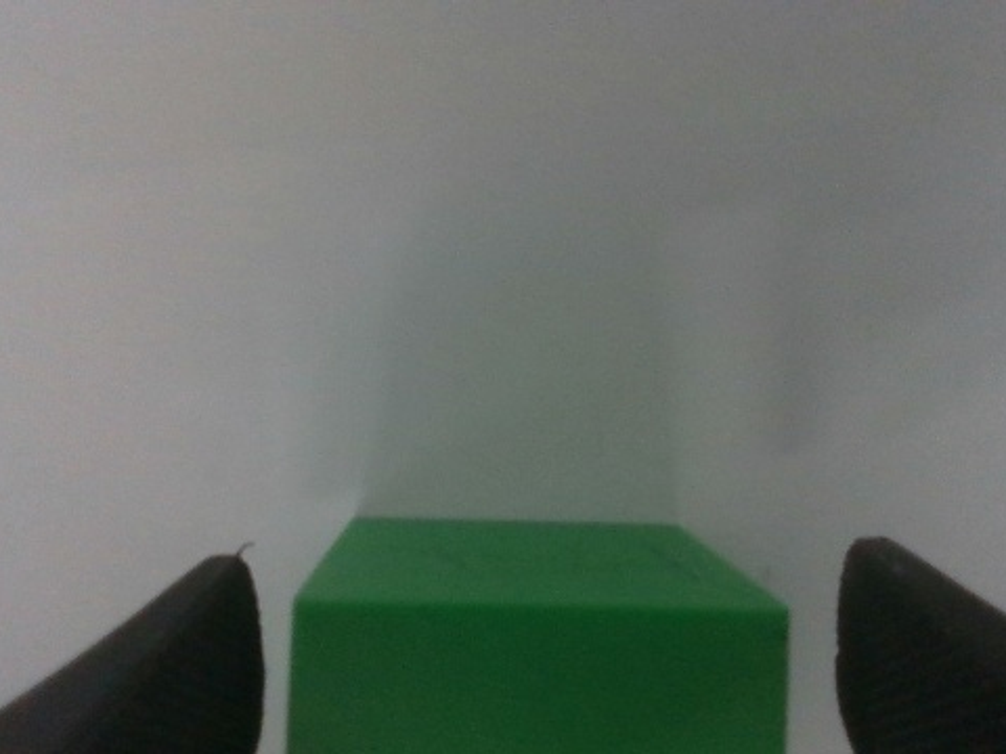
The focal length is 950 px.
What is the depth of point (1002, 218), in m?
0.16
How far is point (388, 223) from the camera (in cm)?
15.5
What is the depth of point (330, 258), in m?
0.15
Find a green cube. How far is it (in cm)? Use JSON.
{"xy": [499, 637], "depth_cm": 10.5}
